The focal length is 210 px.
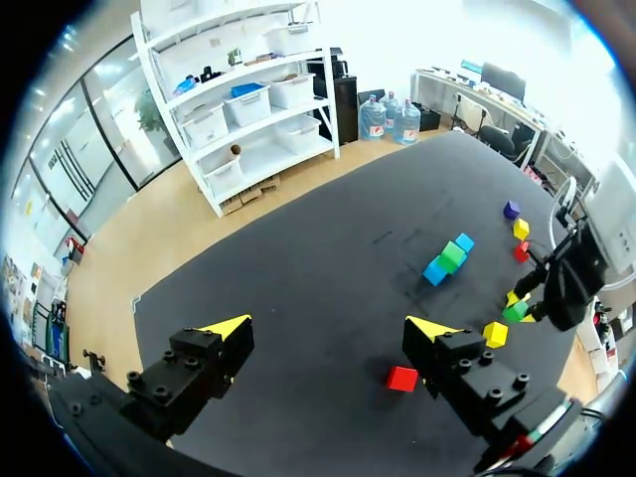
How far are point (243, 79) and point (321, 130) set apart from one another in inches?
33.71

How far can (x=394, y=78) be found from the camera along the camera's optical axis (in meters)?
1.794

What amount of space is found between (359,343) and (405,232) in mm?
209

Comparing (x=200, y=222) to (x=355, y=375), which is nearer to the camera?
(x=355, y=375)

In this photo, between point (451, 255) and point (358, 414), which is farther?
point (451, 255)

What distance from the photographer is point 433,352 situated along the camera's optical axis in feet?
0.227

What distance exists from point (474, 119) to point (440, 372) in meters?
2.203

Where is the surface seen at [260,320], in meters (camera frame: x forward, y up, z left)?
(0.288, -0.117, 0.100)

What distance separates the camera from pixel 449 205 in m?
0.388

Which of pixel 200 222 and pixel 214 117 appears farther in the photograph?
pixel 200 222

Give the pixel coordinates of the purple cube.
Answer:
(511, 210)

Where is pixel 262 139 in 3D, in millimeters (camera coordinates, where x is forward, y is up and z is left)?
(1648, 925, 577)

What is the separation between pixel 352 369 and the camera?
0.785ft

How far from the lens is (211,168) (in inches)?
49.97

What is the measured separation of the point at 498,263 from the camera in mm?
297

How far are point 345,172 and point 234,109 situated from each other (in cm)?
97.7

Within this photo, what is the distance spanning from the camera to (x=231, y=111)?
1.039 m

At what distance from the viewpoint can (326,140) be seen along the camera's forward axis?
1.650 metres
